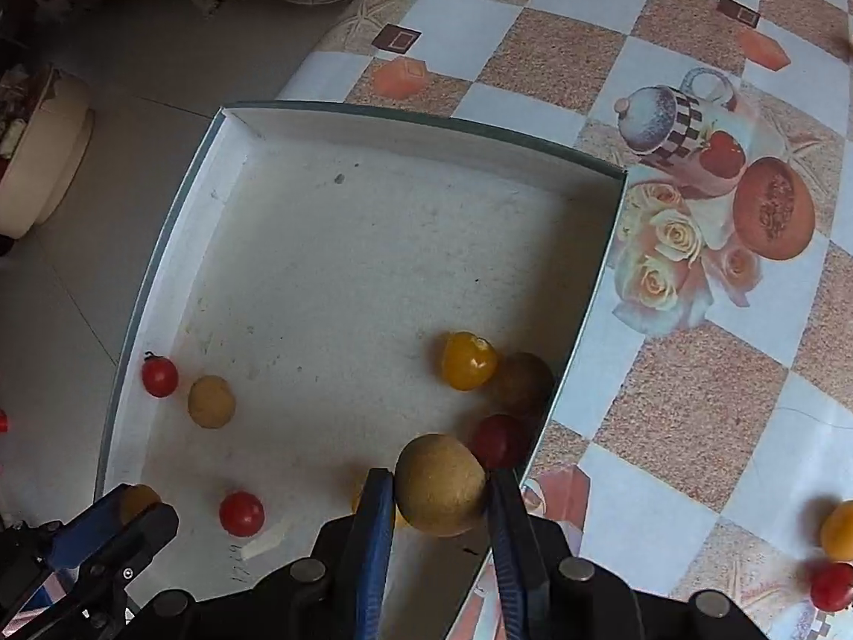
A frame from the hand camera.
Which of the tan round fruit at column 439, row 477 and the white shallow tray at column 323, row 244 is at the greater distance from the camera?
the white shallow tray
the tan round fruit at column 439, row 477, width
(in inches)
0.9 inches
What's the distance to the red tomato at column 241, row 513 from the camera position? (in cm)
18.9 centimetres
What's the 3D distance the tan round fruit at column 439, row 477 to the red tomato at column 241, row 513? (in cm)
12.6 centimetres
